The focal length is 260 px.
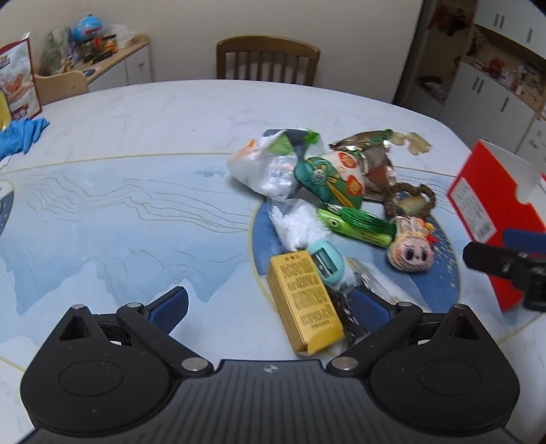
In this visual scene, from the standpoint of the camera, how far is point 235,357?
0.551 ft

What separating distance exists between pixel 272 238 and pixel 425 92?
9.893ft

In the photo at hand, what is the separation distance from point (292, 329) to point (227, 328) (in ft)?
0.165

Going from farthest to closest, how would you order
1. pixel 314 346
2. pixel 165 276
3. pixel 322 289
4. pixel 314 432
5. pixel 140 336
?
pixel 165 276
pixel 322 289
pixel 314 346
pixel 140 336
pixel 314 432

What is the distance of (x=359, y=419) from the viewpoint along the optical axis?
1.56 inches

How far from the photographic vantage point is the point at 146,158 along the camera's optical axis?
303mm

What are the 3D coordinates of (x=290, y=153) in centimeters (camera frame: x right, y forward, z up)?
(2.2, 26.4, 7.8)

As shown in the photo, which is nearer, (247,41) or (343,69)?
(247,41)

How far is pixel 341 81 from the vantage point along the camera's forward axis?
1.116 meters

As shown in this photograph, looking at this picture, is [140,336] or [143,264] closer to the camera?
[140,336]

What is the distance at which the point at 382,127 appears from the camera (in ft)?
1.445

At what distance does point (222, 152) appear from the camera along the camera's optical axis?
0.321 meters

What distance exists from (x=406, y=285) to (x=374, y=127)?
329 mm

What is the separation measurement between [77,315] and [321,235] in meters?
0.199

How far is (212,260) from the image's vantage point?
0.717ft

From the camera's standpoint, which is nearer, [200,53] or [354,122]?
[354,122]

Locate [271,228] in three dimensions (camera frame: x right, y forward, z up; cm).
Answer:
(0.1, 24.8, -0.1)

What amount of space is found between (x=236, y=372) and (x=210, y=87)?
21.34 inches

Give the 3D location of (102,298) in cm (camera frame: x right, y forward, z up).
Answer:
(-14.4, 17.9, -6.1)

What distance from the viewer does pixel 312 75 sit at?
0.993 m

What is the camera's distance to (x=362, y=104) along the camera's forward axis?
505 millimetres

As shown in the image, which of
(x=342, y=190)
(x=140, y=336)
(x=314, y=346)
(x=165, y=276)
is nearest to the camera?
(x=140, y=336)

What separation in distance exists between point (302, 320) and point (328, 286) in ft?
0.151
